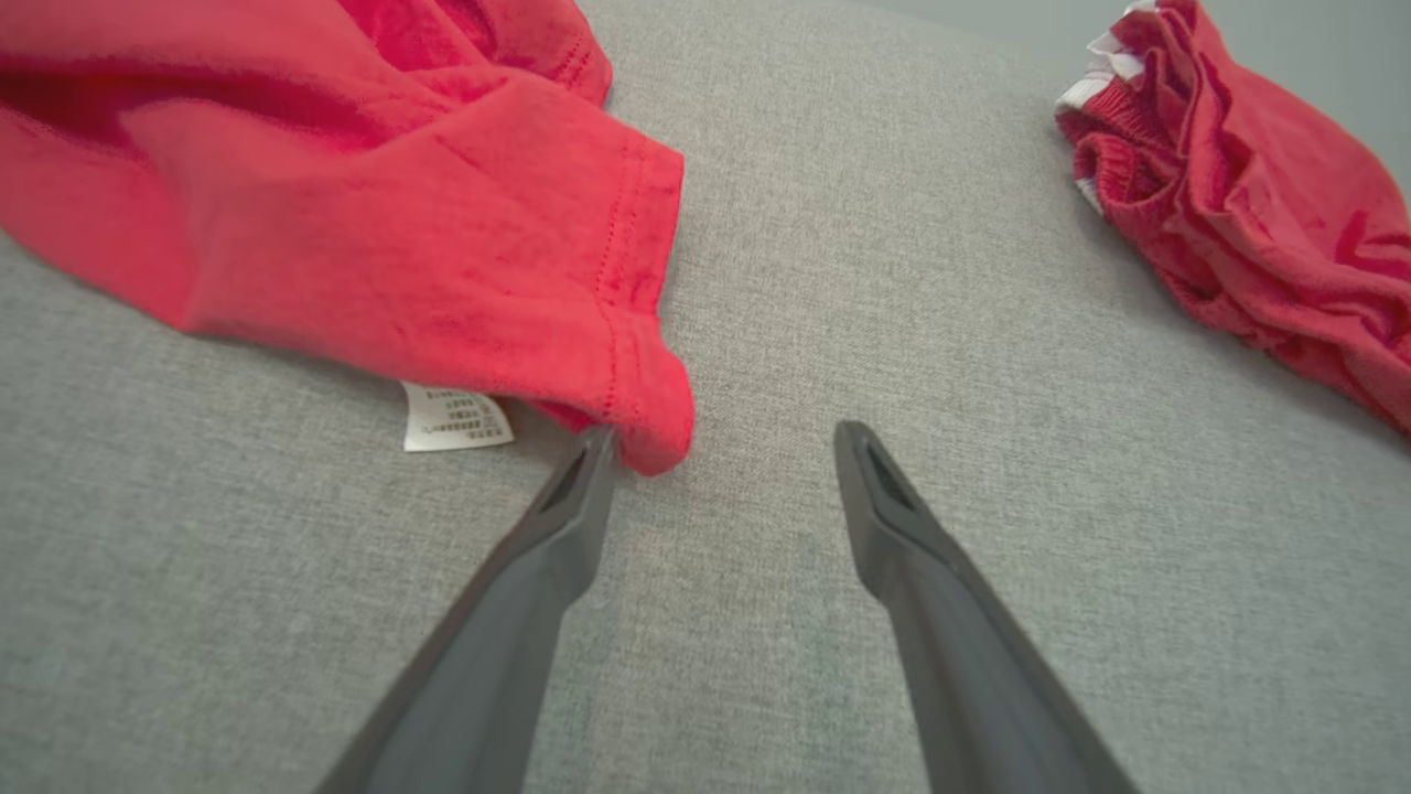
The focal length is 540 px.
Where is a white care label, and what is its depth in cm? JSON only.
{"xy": [458, 420], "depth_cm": 13.5}
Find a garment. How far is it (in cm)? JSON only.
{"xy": [345, 180], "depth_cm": 10.8}
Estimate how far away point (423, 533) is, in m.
0.123
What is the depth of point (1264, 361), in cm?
19.1
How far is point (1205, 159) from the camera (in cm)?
16.9
